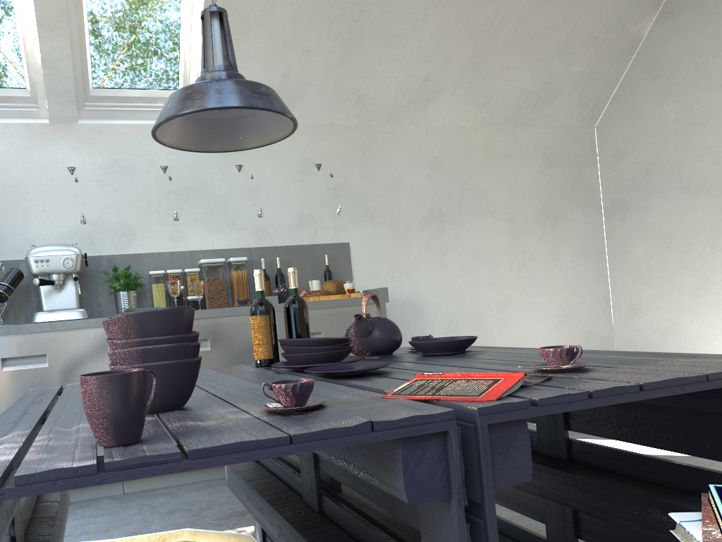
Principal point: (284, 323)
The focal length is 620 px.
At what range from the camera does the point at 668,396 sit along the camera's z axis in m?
1.42

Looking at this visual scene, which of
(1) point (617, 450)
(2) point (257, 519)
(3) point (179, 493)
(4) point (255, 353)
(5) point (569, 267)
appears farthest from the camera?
(5) point (569, 267)

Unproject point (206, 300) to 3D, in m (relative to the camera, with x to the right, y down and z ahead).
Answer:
(-0.53, -0.16, 4.18)

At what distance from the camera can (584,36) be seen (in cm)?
464

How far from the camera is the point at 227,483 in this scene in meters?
2.35

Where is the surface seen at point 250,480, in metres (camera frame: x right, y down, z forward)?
(-0.12, 0.52, 2.04)

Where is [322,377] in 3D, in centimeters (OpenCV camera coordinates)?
(10, 15, 167)

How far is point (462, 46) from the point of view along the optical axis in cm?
443

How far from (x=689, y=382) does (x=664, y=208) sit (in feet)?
14.4

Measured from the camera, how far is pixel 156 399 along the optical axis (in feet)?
4.03

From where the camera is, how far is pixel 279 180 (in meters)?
4.49

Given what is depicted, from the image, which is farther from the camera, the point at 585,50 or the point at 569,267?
the point at 569,267

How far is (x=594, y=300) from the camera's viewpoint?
530 centimetres

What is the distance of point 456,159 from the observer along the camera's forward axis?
492cm

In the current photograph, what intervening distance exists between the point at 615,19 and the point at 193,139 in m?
4.18

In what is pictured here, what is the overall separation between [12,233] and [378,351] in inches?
111

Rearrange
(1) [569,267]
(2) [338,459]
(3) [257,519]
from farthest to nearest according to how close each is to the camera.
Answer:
(1) [569,267]
(3) [257,519]
(2) [338,459]

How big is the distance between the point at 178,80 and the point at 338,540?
11.9 ft

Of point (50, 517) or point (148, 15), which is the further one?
point (148, 15)

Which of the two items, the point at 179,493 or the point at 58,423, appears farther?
the point at 179,493

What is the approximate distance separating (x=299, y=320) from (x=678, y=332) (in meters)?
3.93

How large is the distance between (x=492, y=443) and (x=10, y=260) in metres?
3.66

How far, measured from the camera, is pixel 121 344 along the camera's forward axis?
3.94 ft
